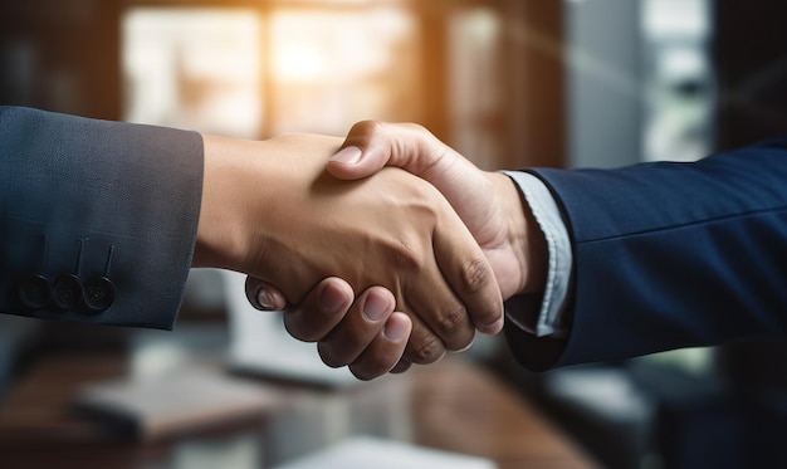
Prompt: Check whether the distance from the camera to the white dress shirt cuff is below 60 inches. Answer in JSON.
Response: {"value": true}

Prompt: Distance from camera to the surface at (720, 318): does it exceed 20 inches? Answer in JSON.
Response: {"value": true}

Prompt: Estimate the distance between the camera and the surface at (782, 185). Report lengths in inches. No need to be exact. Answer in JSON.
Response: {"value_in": 25}

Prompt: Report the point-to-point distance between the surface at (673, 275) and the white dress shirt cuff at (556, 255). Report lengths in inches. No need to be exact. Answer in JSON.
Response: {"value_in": 2}

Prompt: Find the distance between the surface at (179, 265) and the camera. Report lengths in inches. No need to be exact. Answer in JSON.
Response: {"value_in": 22}

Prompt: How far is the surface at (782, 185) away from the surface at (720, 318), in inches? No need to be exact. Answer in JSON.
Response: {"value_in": 3}

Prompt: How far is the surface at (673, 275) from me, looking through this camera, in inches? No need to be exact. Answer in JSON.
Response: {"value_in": 24}

